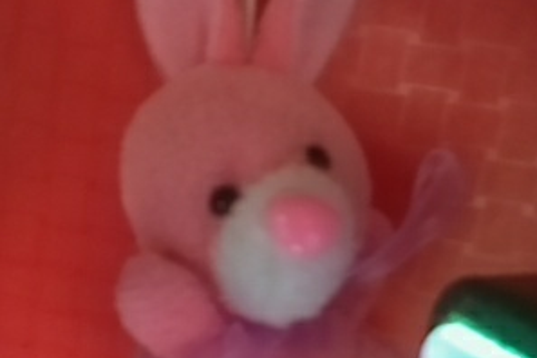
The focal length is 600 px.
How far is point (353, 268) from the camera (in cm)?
7.6
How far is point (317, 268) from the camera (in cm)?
6.5
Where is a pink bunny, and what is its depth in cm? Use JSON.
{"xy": [261, 263], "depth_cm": 6.5}
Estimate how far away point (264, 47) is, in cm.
8.6
